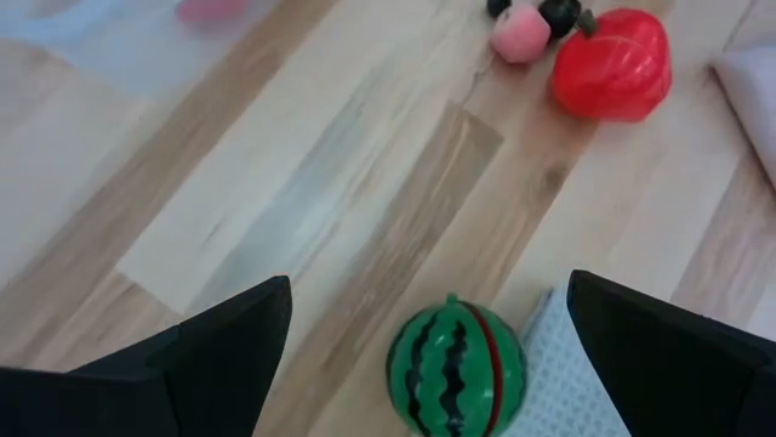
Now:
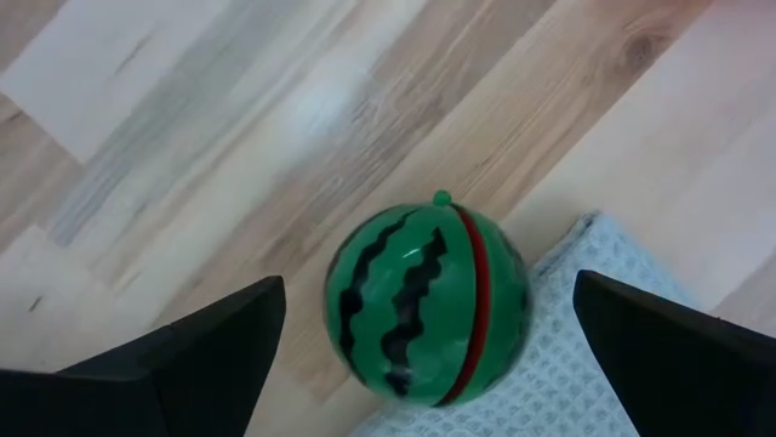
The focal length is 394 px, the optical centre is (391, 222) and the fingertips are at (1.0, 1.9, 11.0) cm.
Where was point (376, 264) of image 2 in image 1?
[425, 349]
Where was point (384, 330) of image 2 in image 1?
[440, 393]
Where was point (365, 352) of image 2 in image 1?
[428, 411]
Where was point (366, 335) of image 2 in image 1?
[428, 399]
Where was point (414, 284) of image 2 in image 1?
[450, 358]
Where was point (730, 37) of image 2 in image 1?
[604, 163]
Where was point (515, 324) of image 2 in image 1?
[518, 374]
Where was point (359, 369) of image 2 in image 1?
[424, 425]
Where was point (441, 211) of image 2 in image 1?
[457, 308]
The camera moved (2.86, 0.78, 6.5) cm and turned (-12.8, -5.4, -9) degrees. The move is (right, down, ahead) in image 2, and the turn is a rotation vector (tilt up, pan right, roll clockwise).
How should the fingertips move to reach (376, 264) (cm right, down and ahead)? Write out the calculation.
Match in image 1: (425, 349)
Lens distortion: small
Without the rotation = (425, 349) rotated by (12.8, 5.4, 9) degrees = (447, 264)
Parallax in x = 447 − 376 = 71 px
Pixels from centre = 447 − 391 = 56 px
Depth = (focal length × move right − pixels from centre × move ahead) / parallax = (394 × 2.86 − 56 × 6.5) / 71 = (1126.84 − 364) / 71 = 762.84 / 71 = 10.7 cm
Right of the camera = (x − centre x) × depth / focal length = (376 − 391) × 10.7 / 394 = -0.4 cm
Down from the camera = (y − centre y) × depth / focal length = (264 − 222) × 10.7 / 394 = 1.1 cm
Offset = (right, down, depth) − fingertips = (-0.4, 1.1, 10.7) − (1.0, 1.9, 11.0) = (-1.4, -0.8, -0.3) cm
Would the fingertips close on that exact spot? yes
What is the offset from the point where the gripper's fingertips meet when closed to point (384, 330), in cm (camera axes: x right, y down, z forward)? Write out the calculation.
Match in image 1: (440, 393)
Lens distortion: small
Without the rotation = (440, 393) rotated by (12.8, 5.4, 9) degrees = (454, 306)
Parallax in x = 454 − 384 = 70 px
Pixels from centre = 454 − 391 = 63 px
Depth = (focal length × move right − pixels from centre × move ahead) / parallax = (394 × 2.86 − 63 × 6.5) / 70 = (1126.84 − 409.5) / 70 = 717.34 / 70 = 10.2 cm
Right of the camera = (x − centre x) × depth / focal length = (384 − 391) × 10.2 / 394 = -0.2 cm
Down from the camera = (y − centre y) × depth / focal length = (330 − 222) × 10.2 / 394 = 2.8 cm
Offset = (right, down, depth) − fingertips = (-0.2, 2.8, 10.2) − (1.0, 1.9, 11.0) = (-1.2, 0.9, -0.8) cm
Would the fingertips close on that exact spot? yes
